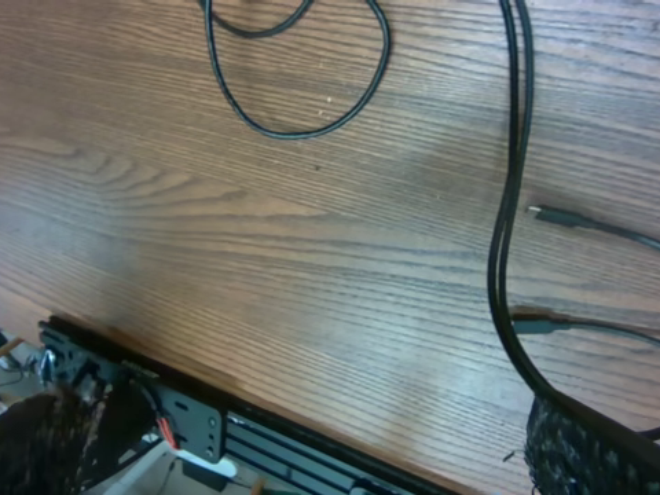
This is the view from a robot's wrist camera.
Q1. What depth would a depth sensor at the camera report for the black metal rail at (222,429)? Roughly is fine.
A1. 41 cm

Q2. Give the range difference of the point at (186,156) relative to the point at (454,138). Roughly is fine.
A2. 8 cm

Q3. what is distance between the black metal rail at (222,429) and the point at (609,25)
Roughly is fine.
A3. 42 cm

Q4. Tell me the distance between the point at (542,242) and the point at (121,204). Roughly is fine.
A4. 35 cm

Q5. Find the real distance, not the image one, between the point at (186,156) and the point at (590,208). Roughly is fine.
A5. 29 cm

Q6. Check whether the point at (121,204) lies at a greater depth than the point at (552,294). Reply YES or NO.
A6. YES

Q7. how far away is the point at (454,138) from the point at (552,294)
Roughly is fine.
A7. 12 cm

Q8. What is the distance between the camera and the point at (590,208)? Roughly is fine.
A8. 27 cm

